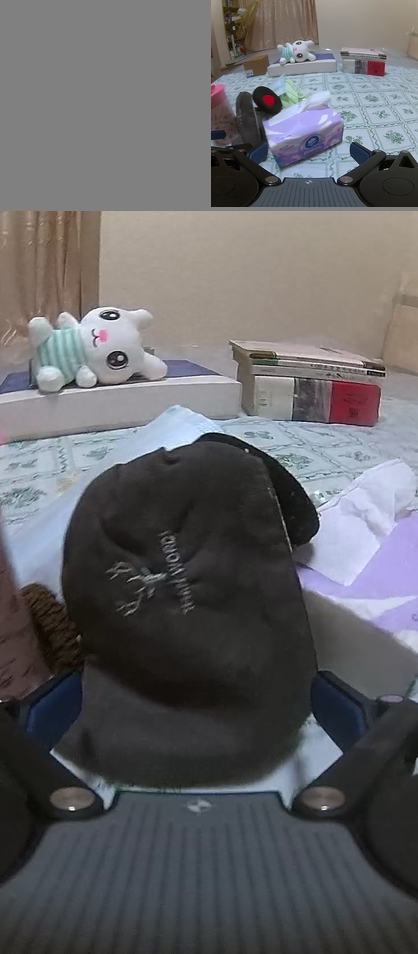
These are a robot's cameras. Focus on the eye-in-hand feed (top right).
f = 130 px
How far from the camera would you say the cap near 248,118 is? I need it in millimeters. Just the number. 213
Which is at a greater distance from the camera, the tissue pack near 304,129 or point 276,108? point 276,108
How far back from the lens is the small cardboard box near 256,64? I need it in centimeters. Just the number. 67.5
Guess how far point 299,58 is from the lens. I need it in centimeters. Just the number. 61.4
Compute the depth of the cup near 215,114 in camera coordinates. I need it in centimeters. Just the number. 22.7
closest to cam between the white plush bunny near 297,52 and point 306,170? point 306,170
